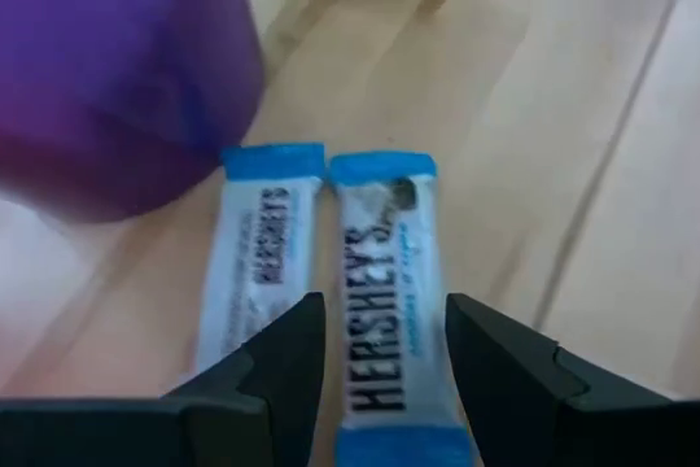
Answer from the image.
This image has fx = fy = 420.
Can you see if the purple bucket at pixel (87, 90) is left of the fingertips? -> yes
